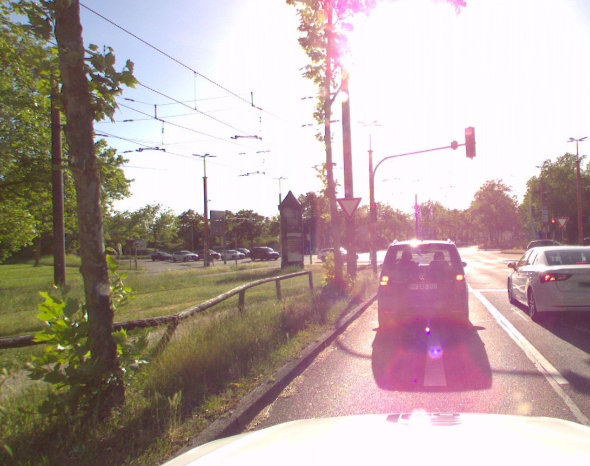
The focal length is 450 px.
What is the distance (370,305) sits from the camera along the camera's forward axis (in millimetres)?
11223

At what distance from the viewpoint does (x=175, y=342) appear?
530cm

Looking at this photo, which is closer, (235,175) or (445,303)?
(445,303)

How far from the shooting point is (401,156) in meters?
17.5

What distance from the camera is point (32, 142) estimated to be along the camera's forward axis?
2565 cm

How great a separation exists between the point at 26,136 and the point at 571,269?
25841 mm

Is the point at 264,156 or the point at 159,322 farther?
the point at 264,156

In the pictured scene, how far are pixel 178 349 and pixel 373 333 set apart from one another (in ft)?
10.3

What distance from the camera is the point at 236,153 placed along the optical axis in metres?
24.4

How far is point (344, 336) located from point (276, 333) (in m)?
1.15

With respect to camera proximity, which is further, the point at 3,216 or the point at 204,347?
the point at 3,216

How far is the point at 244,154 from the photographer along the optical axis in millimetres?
24184

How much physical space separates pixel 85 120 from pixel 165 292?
46.8ft

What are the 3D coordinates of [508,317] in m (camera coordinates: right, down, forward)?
(4.26, 1.70, 8.33)

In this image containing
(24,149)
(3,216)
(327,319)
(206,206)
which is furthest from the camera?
(206,206)

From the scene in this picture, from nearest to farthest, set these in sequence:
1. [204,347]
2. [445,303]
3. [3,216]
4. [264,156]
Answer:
[204,347], [445,303], [264,156], [3,216]

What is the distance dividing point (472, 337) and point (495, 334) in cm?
48

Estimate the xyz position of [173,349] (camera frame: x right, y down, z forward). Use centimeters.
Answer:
(-123, 125, 542)

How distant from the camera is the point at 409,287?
753cm

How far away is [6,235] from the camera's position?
130ft

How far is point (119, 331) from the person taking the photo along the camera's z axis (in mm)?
4269

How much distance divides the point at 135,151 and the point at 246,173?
5.88 metres

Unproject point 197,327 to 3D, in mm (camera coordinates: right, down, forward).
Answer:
(-1140, 1193, 6260)
